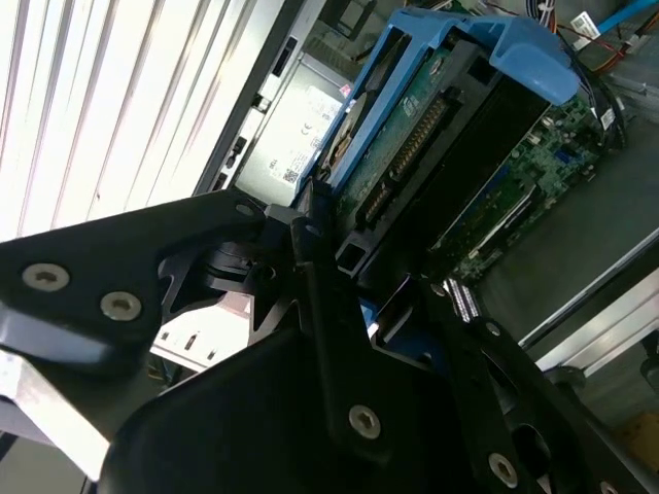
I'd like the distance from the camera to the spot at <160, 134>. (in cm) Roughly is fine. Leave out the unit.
48
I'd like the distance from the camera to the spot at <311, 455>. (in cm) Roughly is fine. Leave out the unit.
6
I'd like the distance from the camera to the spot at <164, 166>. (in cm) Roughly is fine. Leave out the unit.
50
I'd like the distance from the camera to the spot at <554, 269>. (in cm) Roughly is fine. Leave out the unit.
42
